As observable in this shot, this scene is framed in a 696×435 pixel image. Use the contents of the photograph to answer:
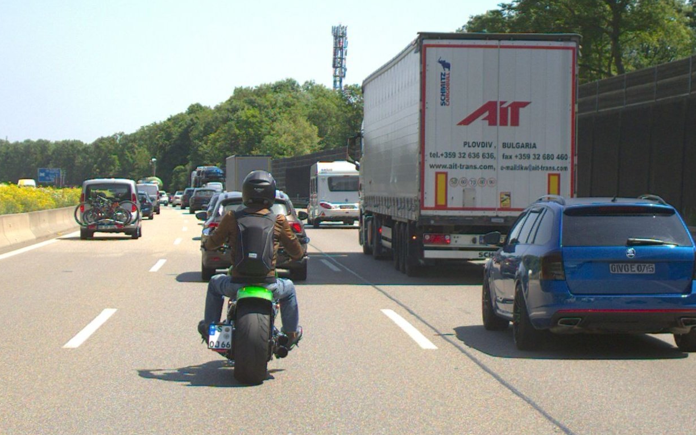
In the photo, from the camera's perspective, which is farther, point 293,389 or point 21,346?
point 21,346

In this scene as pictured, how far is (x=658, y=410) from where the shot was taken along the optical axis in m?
13.7

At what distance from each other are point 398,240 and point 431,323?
1934 centimetres

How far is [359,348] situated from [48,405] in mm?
5629

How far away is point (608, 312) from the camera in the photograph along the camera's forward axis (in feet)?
56.6

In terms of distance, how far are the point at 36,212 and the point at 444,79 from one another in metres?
25.4

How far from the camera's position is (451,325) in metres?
22.0

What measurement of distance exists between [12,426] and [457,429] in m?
2.86

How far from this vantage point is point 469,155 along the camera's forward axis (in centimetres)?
3100

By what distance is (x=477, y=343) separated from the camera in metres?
19.5

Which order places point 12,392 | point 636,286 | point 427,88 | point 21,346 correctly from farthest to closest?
point 427,88
point 21,346
point 636,286
point 12,392

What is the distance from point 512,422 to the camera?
12.8 m

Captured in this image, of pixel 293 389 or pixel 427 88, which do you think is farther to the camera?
pixel 427 88

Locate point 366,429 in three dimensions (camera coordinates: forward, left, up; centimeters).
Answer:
(1245, -12, -134)

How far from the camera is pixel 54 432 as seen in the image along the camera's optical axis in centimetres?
1216

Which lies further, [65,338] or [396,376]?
[65,338]

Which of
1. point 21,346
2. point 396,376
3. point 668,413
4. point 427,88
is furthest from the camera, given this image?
point 427,88

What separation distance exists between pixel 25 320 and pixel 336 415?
31.5 feet

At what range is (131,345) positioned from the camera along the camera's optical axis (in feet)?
61.8

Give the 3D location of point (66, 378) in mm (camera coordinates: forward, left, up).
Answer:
(15595, 2259, -1282)

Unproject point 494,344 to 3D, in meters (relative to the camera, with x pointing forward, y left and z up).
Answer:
(19.40, -1.46, -1.26)

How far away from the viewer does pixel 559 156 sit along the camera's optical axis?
31096 millimetres

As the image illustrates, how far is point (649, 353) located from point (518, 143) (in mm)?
12818
